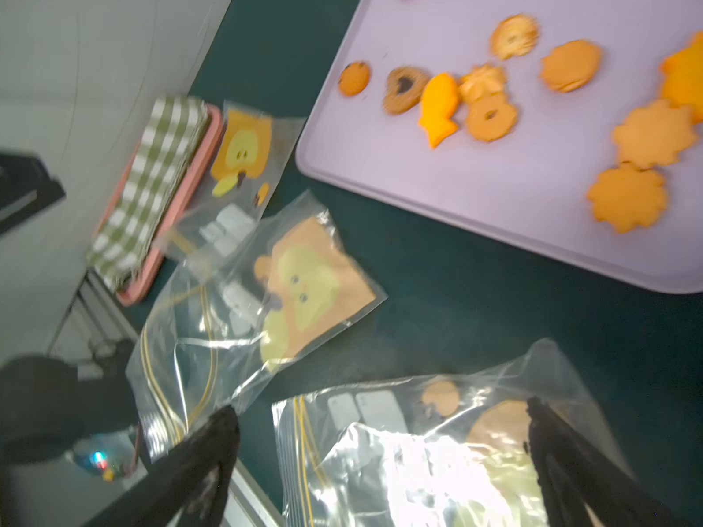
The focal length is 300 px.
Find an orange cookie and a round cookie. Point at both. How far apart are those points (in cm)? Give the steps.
Orange cookie: pixel (628, 195), depth ≈ 19.8 cm
Round cookie: pixel (407, 79), depth ≈ 31.3 cm
Difference in the image plane ≈ 19.2 cm
Depth difference = 31.3 - 19.8 = 11.5 cm
Straight-line distance = sqrt(difference in the image plane^2 + depth difference^2) = sqrt(19.2^2 + 11.5^2) = 22.4 cm
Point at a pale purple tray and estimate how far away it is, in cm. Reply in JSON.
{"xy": [507, 188], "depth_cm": 24.5}
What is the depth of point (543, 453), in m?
0.090
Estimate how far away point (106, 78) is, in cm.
47.6
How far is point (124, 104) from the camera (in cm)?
50.5
